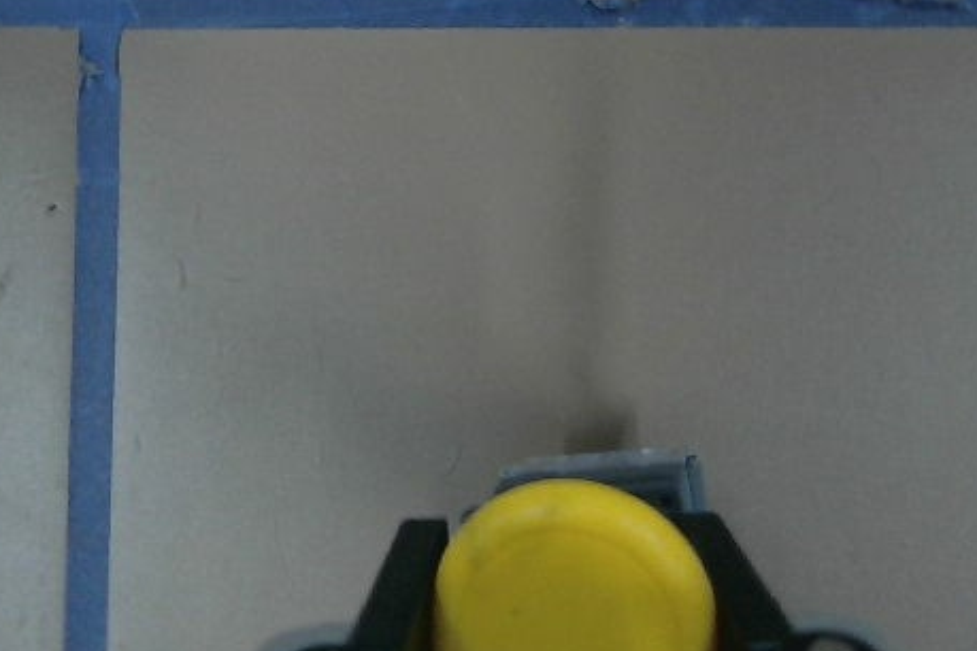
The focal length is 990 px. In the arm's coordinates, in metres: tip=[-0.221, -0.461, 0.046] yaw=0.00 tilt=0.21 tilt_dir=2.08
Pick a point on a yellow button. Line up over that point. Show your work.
Yellow button: at (575, 601)
Spot straight below the gripper: (556, 575)
Offset right in the image ≈ 0.004 m
Offset up in the image ≈ 0.004 m
Image right, in the arm's axes = (cos(yaw), sin(yaw)) = (cos(0.00), sin(0.00)) = (1.000, 0.000)
Image up, in the arm's axes = (-sin(yaw), cos(yaw)) = (0.000, 1.000)
Move = offset right × image right + offset up × image up = 0.004 × (1.000, 0.000) + 0.004 × (0.000, 1.000) = (0.004, 0.004) m
Goal = tip + move = (-0.221, -0.461) + (0.004, 0.004) = (-0.217, -0.457) m
Length of the move = √(0.004² + 0.004²) = 0.006 m
Lined up already (within 0.02 m)? 0.006 < 0.02, so yes
